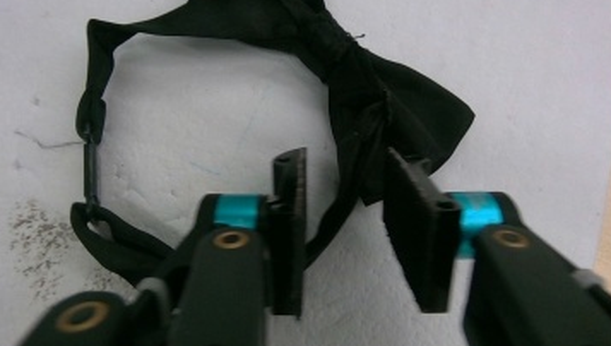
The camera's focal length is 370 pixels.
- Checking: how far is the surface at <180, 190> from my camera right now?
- 119 mm
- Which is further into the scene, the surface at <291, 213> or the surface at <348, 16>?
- the surface at <348, 16>
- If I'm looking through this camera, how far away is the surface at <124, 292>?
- 105 mm
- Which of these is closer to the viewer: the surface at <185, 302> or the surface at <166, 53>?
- the surface at <185, 302>
